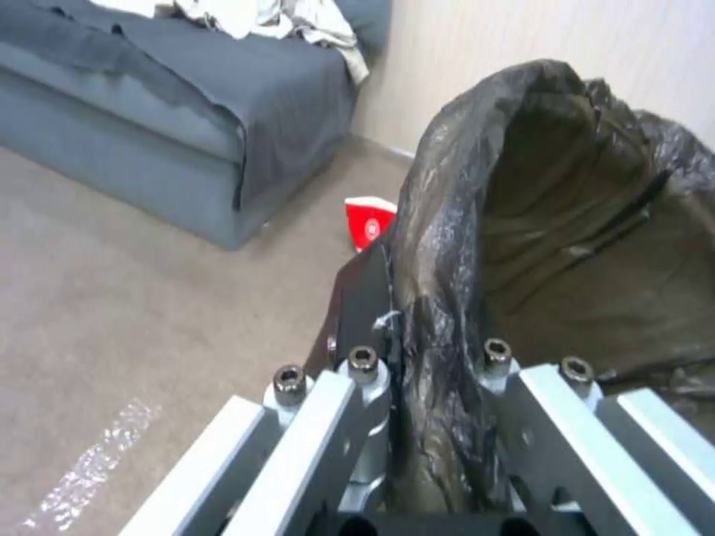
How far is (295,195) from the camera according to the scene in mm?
1009

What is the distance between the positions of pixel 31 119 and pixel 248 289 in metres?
0.600

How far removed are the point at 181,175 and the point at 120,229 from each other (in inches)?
6.81

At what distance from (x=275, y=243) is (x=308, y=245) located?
0.079 metres

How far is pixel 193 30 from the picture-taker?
0.789 meters

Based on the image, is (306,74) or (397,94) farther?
(397,94)

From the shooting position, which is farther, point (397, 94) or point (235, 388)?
point (397, 94)

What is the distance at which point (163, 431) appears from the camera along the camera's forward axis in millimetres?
501

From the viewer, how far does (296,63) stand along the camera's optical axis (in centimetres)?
82.4

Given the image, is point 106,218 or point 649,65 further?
point 649,65

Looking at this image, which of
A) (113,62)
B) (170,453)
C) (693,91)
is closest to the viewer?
(170,453)

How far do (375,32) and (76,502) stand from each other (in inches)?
44.29

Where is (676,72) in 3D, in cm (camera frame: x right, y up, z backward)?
(94.4, 44.1, -106.8)

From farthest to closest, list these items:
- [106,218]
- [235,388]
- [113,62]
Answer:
[106,218] → [113,62] → [235,388]

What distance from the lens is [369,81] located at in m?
1.295

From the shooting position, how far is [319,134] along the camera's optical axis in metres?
0.923

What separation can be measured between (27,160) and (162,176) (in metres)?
0.411

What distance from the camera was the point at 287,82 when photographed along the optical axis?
75.5 cm

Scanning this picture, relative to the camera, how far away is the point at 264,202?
0.815 metres

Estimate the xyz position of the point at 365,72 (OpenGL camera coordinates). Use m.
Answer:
(0.026, 0.437, -1.065)

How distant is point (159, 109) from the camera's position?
67.2 cm

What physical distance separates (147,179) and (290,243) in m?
0.316

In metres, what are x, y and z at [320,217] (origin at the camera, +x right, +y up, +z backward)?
(-0.094, 0.108, -0.963)
